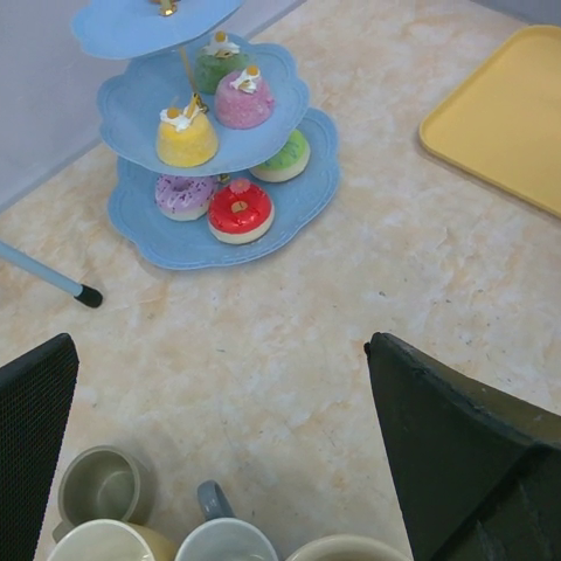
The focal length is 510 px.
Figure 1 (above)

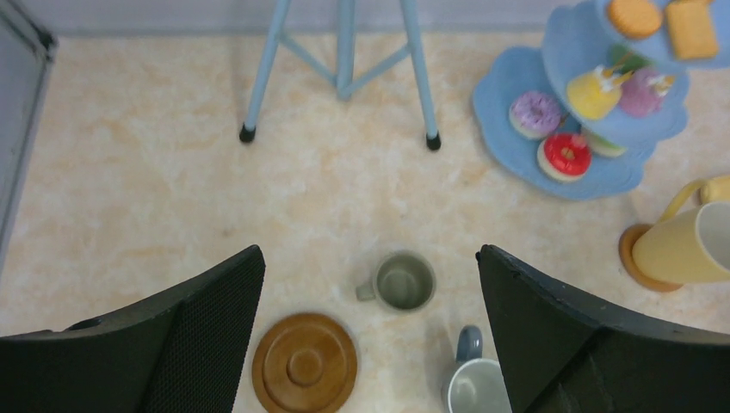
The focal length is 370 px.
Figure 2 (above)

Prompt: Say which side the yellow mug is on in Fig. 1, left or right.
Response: left

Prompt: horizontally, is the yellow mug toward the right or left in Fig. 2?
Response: right

